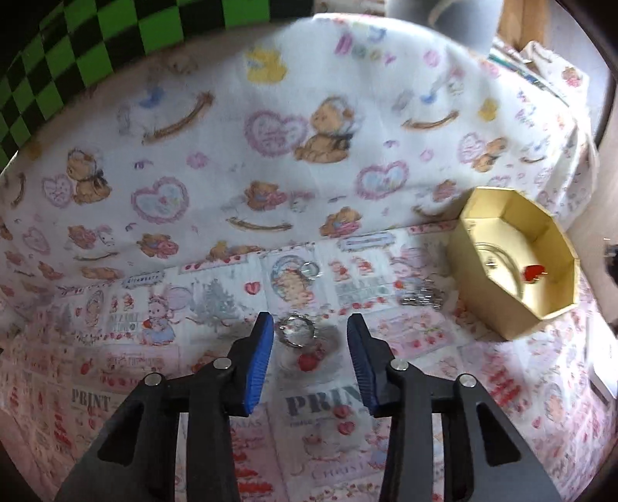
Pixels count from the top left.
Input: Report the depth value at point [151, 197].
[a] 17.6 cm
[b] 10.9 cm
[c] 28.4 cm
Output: b
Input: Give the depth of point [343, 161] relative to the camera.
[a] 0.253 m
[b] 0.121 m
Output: b
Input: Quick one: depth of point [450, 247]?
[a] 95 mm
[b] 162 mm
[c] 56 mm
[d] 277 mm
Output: b
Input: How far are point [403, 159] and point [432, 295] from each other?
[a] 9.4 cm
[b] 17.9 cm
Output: a
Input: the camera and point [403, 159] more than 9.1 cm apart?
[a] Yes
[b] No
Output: a
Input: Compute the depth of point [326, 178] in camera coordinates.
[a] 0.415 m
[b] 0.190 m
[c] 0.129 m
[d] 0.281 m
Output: c
